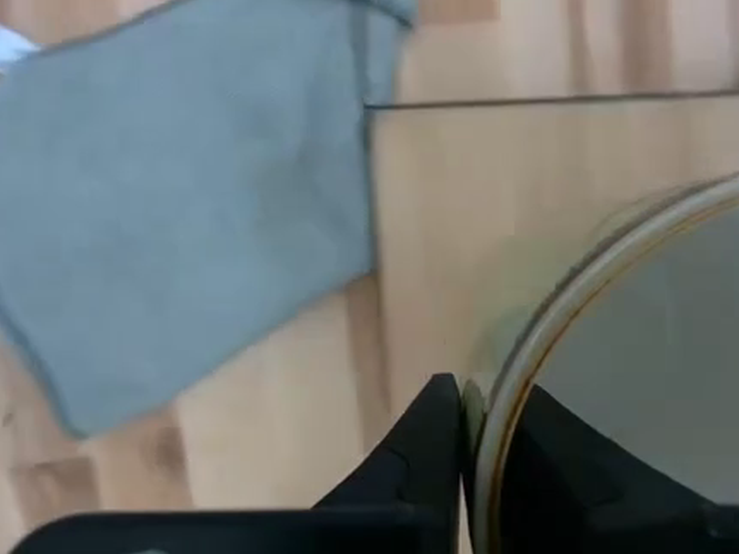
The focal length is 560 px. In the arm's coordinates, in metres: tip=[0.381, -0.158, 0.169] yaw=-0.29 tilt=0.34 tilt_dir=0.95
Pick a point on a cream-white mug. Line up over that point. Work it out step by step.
Cream-white mug: at (727, 383)
Spot straight below the gripper: (415, 338)
Gap right in the picture ≈ 0.055 m
Gap up in the picture ≈ 0.001 m
Picture right, in the arm's axes = (cos(yaw), sin(yaw)) = (cos(-0.29), sin(-0.29)) = (0.958, -0.286)
Picture up, in the arm's axes = (-sin(yaw), cos(yaw)) = (0.286, 0.958)
Move = gap right × picture right + gap up × picture up = 0.055 × (0.958, -0.286) + 0.001 × (0.286, 0.958) = (0.053, -0.015) m
New position = tip + move = (0.381, -0.158) + (0.053, -0.015) = (0.434, -0.173) m
Length of the move = √(0.053² + (-0.015)²) = 0.055 m
Lined up to begin with (within 0.02 m)? 0.055 ≥ 0.02, so no
